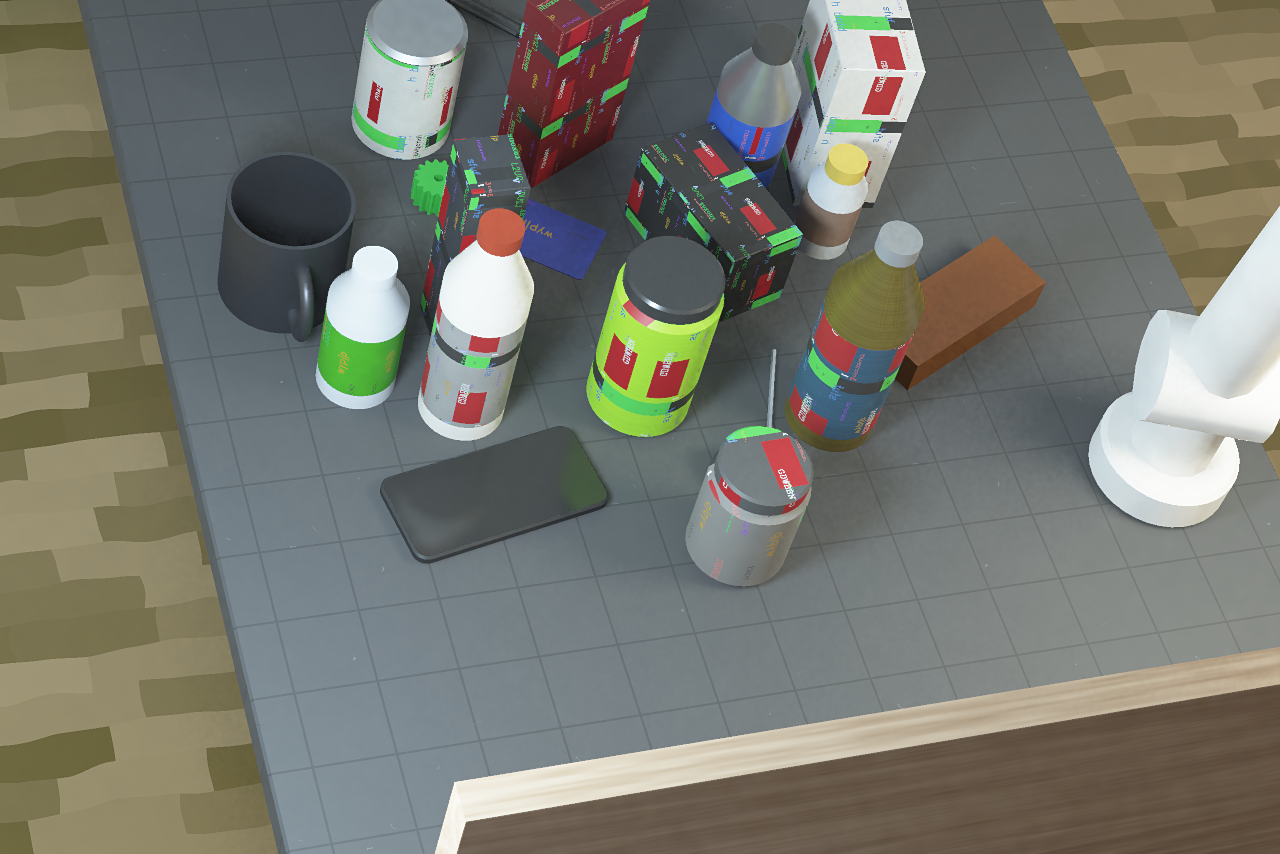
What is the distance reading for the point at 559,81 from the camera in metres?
1.975

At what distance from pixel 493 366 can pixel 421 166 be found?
0.791ft

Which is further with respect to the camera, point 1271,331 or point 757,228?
point 757,228

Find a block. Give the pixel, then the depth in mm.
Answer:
[968, 307], 2038 mm

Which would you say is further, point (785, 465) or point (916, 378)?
point (916, 378)

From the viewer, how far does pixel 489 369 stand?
185.2 cm

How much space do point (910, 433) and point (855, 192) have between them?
18.4 centimetres

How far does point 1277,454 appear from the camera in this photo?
2.969 m

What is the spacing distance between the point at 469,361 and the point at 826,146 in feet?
1.205

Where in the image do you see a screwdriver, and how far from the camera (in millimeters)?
[489, 16], 2150 millimeters

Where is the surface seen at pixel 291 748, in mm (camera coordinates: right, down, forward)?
(-221, 204, 1745)

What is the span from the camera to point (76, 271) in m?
2.808

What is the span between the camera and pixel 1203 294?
3090 millimetres

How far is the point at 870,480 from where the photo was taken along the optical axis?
196.1cm

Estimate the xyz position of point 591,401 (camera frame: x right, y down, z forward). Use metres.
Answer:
(-0.034, -0.018, 1.943)

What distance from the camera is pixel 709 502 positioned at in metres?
1.835

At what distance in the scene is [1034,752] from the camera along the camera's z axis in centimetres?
132.4

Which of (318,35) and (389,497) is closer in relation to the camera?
(389,497)

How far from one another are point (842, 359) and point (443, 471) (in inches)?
11.19
